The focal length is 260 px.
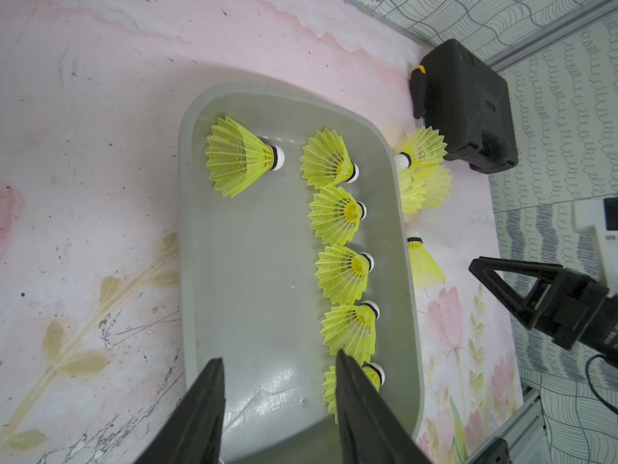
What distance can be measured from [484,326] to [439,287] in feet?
0.537

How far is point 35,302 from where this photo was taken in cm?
16.5

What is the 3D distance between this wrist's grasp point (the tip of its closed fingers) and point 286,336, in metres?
0.195

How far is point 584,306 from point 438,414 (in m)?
0.261

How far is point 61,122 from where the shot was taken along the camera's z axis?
0.599 feet

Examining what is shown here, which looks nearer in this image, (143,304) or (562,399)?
(143,304)

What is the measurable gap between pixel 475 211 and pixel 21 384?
2.314 feet

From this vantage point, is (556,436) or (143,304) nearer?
(143,304)

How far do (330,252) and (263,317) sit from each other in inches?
4.10

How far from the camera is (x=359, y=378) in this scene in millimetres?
84

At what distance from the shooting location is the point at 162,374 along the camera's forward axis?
0.687 ft

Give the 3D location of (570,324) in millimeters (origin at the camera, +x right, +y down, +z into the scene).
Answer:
(243, 81, 275)

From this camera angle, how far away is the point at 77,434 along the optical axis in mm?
173

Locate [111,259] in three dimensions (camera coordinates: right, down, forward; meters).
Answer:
(-0.160, 0.021, 0.194)

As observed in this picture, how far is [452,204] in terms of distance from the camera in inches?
21.13

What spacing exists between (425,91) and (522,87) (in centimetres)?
35.8

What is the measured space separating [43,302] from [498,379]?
718 mm

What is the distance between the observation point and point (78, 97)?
0.625ft

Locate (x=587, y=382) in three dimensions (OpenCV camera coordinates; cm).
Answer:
(56.3, 28.7, 60.5)

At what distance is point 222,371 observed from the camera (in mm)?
89

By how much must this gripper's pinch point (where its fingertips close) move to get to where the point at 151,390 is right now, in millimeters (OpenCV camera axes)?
(-119, 74, 108)

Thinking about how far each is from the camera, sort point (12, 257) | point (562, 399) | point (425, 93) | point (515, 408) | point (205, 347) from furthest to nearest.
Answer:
point (562, 399), point (515, 408), point (425, 93), point (205, 347), point (12, 257)

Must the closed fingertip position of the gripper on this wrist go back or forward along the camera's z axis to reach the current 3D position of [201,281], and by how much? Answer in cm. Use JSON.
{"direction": "forward", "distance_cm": 13.6}

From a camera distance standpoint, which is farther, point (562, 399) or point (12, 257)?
point (562, 399)

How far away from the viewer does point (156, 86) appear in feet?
0.747

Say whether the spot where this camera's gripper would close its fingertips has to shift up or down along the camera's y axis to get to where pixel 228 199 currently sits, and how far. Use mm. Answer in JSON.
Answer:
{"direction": "up", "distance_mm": 80}

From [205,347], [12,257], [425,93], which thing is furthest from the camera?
[425,93]
